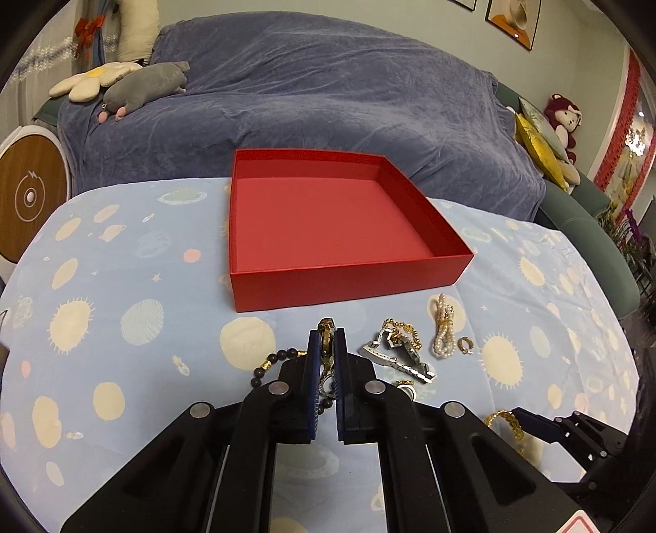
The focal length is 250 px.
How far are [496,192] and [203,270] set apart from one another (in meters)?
1.116

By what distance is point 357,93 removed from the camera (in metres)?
0.913

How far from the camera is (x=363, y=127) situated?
2.391 ft

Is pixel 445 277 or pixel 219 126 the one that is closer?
pixel 445 277

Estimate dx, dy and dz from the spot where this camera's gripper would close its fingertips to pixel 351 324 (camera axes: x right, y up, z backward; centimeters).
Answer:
(2.0, -0.8, -9.1)

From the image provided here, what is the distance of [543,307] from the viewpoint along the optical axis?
286 millimetres

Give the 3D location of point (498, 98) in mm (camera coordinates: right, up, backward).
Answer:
(1106, 1164, -1076)

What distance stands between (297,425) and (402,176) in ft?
1.197

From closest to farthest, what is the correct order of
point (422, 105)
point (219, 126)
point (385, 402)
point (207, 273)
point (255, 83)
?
1. point (385, 402)
2. point (207, 273)
3. point (219, 126)
4. point (255, 83)
5. point (422, 105)

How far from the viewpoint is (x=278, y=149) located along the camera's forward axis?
12.99 inches

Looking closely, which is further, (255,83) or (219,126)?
(255,83)

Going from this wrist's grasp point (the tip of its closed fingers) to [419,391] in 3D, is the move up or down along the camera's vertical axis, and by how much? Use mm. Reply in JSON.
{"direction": "down", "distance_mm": 61}

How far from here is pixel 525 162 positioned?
0.948 m

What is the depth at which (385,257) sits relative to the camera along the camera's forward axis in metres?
0.289

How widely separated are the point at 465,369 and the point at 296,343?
0.160 metres

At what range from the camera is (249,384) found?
169mm

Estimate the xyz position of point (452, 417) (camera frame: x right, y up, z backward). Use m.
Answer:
(0.034, -0.039, -0.057)

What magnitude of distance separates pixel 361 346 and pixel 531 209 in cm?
127.0

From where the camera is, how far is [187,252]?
0.787 feet

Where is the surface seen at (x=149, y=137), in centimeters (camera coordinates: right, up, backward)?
(-60.7, 46.7, -60.3)

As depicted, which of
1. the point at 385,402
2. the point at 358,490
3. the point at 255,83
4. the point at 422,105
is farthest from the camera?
the point at 422,105

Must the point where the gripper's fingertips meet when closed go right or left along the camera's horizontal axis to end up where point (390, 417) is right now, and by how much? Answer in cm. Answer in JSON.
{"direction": "right", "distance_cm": 1.7}

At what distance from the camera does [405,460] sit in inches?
1.73

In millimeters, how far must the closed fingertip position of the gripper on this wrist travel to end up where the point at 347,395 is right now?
58

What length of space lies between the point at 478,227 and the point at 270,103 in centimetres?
78.4

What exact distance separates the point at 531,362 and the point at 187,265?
1.319 ft

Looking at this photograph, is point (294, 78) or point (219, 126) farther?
point (294, 78)
